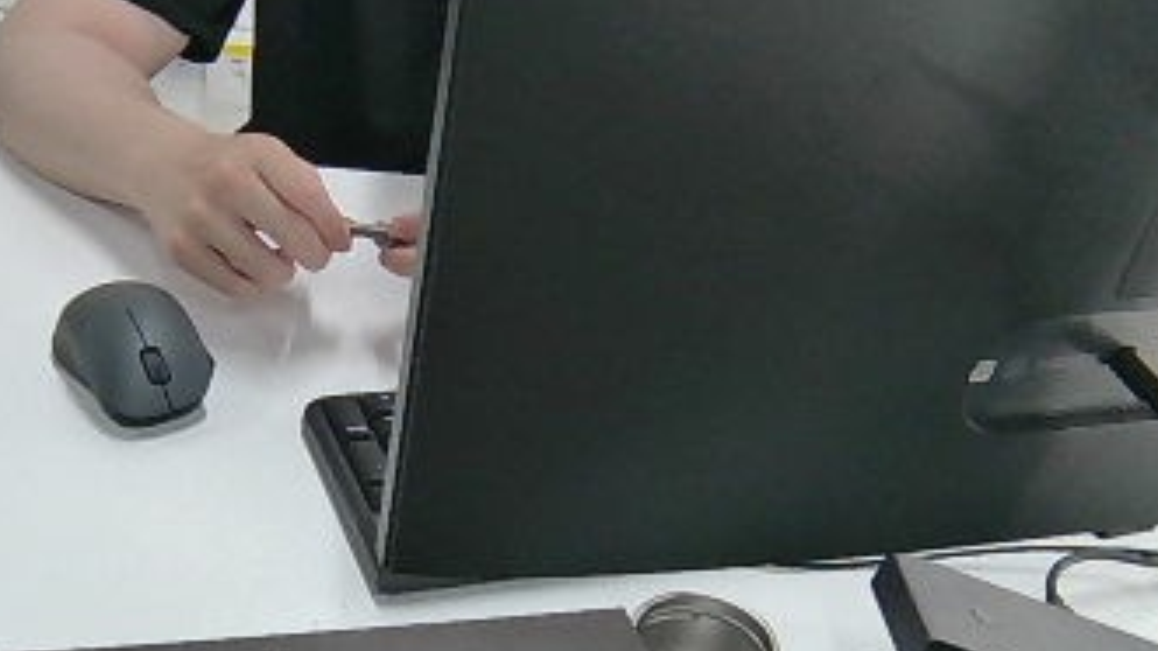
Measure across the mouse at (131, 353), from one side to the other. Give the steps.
True size ≈ 6.4 cm
Edges: (91, 394), (180, 305)
Apparent size = √((180 - 91)² + (394 - 305)²) = 126 px
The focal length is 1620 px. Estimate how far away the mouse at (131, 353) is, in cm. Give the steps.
Distance = focal length · true size / apparent size = 1620 · 6.4 / 126 = 82.3 cm
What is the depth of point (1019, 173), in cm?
43.4
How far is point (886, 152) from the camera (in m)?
0.420
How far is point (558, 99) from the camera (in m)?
0.390
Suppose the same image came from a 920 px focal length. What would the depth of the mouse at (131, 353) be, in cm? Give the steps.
Distance = focal length · true size / apparent size = 920 · 6.4 / 126 = 46.7 cm
